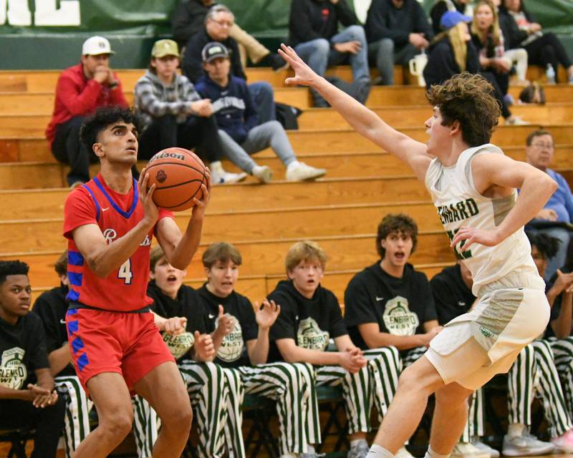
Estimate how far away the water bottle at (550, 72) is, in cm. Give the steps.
Edges: (549, 63), (551, 83)
Actual span ~ 22.4 cm
Span in pixels = sqrt((551 - 549)**2 + (83 - 63)**2) = 20 px
Focal length ~ 1760 px
Distance from the camera = focal length * actual span / span in pixels = 1760 * 22.4 / 20 = 1971.2 cm
